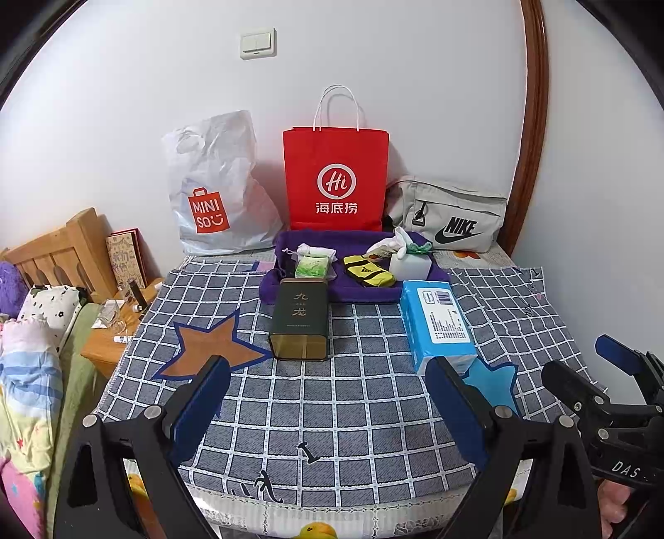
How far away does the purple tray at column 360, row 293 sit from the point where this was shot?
It's 44.1cm away.
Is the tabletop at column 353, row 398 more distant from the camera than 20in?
no
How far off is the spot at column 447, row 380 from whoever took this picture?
The spot at column 447, row 380 sits about 8.8cm away.
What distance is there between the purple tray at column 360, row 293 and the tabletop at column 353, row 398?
About 18.6cm apart.
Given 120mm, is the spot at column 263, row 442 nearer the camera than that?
no
